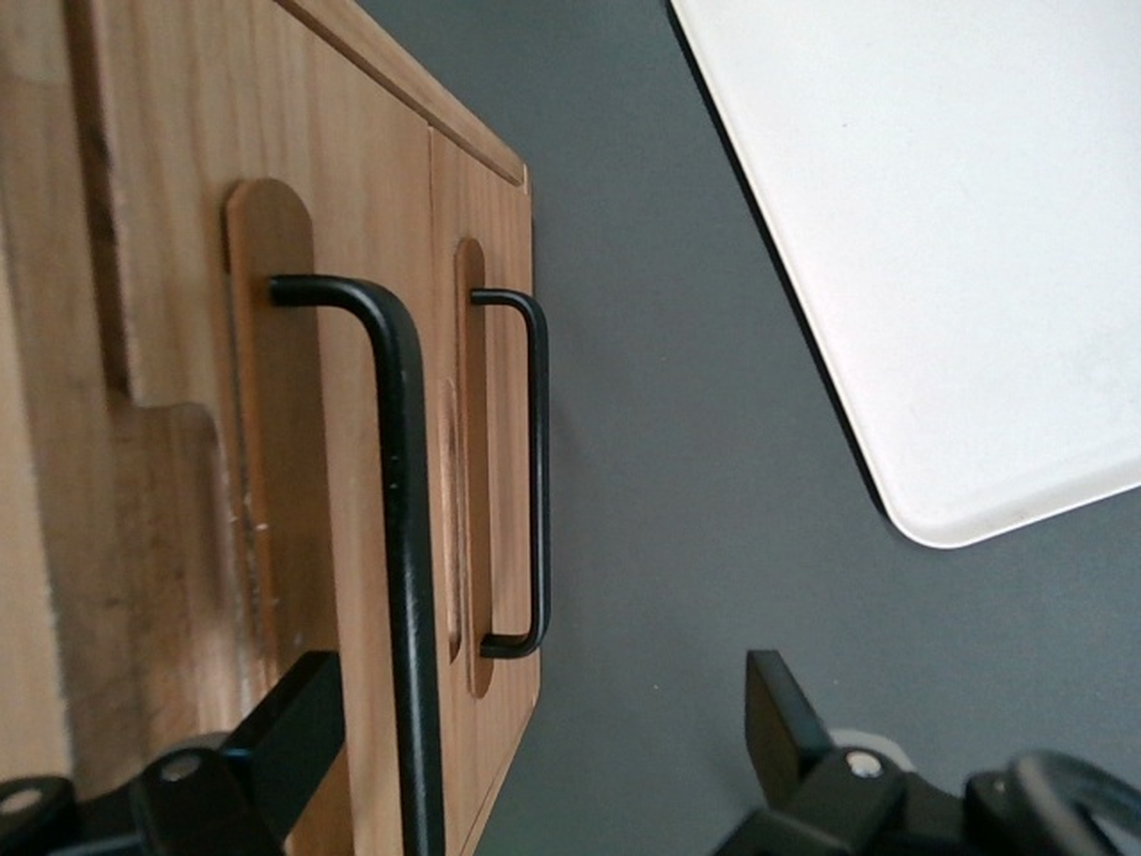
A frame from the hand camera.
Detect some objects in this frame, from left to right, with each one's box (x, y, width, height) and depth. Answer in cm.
1. wooden cabinet: [0, 0, 538, 856], 13.1 cm
2. white tray: [672, 0, 469, 547], 37.4 cm

